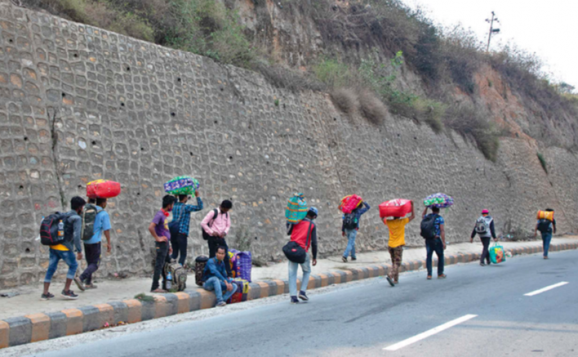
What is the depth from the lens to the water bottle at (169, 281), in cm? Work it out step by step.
Edges: (169, 272), (169, 289)
Physical span parallel to the image plane ≈ 28.6 cm
Span in the image = 289 − 272 = 17 px
Focal length ≈ 550 px
Distance from the camera = focal length × physical span / span in the image = 550 × 28.6 / 17 = 925.3 cm
